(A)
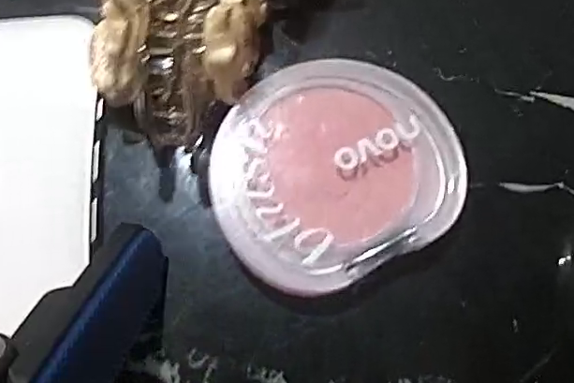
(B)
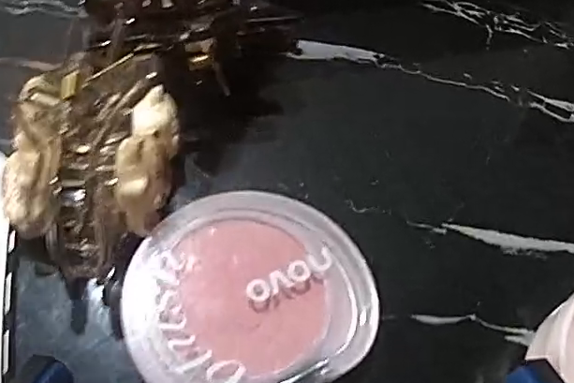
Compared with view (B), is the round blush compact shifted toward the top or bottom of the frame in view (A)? Top
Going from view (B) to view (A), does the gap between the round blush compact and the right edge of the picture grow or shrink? Shrink
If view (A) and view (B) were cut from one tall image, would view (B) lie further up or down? Up
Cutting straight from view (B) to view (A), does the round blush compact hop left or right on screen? Right
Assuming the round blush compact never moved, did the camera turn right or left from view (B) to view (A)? Left
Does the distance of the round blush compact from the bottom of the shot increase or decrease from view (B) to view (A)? Increase
